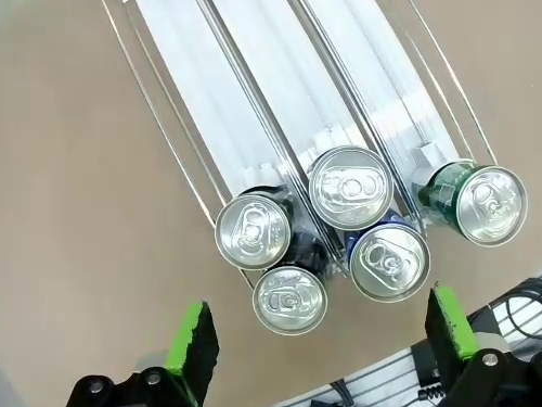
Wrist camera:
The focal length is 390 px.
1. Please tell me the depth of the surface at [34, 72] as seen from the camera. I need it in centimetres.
Approximately 40.9 centimetres
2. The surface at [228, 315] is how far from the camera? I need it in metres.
Approximately 0.411 metres
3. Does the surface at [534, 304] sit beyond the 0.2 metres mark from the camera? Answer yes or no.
Yes
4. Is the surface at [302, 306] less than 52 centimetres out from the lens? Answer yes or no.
Yes
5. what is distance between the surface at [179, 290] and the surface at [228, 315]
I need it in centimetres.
Approximately 6.0 centimetres
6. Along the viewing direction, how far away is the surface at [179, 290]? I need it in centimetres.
Approximately 41.5 centimetres
